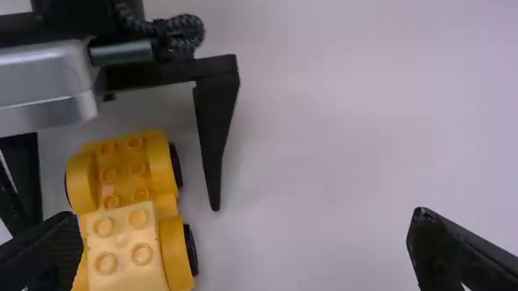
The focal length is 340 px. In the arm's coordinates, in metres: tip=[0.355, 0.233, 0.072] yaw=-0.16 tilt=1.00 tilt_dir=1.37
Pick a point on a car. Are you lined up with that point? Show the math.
Car: at (129, 171)
Where the gripper would land if lowered vertically: (233, 268)
Gap right in the image ≈ -0.058 m
Gap up in the image ≈ 0.048 m
Image right, in the arm's axes = (cos(yaw), sin(yaw)) = (cos(-0.16), sin(-0.16)) = (0.987, -0.159)
Image up, in the arm's axes = (-sin(yaw), cos(yaw)) = (0.159, 0.987)
Move = gap right × image right + gap up × image up = -0.058 × (0.987, -0.159) + 0.048 × (0.159, 0.987) = (-0.050, 0.057) m
Goal = tip + move = (0.355, 0.233) + (-0.050, 0.057) = (0.305, 0.290) m
Length of the move = √((-0.050)² + 0.057²) = 0.076 m
Lined up (within 0.02 m)? 0.076 ≥ 0.02, so no
